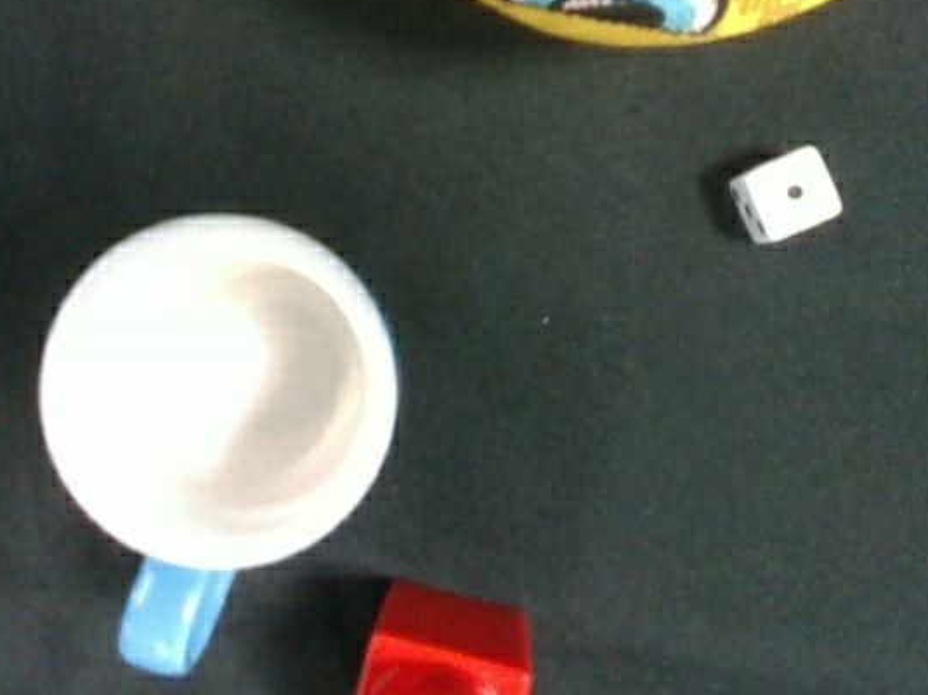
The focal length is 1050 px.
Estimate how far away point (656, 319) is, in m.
0.237
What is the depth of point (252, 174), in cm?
23.7
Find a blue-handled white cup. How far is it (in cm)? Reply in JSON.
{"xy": [217, 392], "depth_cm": 22.6}
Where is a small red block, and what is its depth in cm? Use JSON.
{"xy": [448, 647], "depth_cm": 20.3}
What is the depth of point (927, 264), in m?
0.236
